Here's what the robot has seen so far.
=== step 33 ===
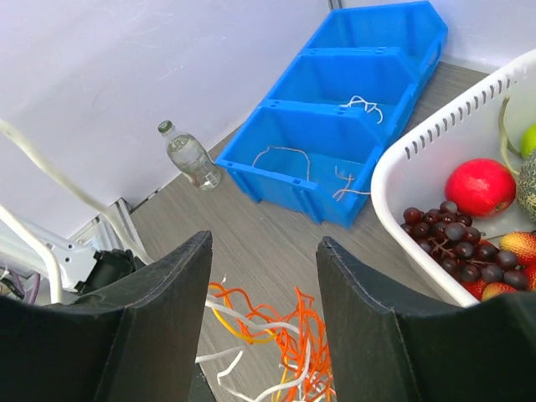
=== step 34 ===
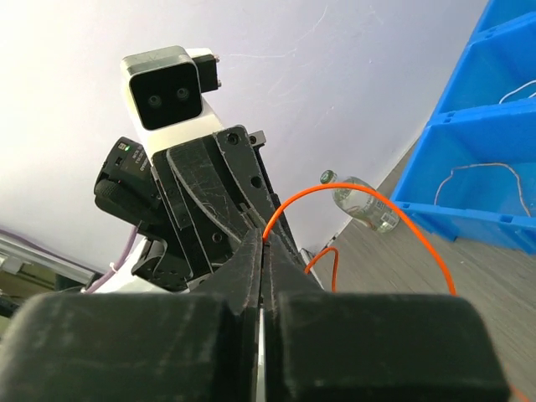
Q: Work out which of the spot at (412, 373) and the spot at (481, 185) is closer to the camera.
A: The spot at (412, 373).
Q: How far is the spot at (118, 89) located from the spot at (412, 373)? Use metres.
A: Approximately 0.677 m.
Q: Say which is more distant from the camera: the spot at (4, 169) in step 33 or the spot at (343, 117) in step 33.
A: The spot at (4, 169) in step 33.
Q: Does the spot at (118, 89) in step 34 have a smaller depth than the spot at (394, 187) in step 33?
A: No.
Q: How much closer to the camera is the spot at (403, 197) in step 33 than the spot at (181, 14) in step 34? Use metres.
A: 0.159 m.
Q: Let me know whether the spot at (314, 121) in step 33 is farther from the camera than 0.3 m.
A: Yes.
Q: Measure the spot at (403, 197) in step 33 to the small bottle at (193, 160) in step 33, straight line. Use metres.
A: Approximately 0.389 m.
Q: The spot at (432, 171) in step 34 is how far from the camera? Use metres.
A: Approximately 0.495 m.
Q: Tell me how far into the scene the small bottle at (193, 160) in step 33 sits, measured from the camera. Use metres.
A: Approximately 0.629 m.
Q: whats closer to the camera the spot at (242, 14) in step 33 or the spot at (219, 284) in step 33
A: The spot at (219, 284) in step 33.
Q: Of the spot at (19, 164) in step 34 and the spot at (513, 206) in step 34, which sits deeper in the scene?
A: The spot at (19, 164) in step 34.
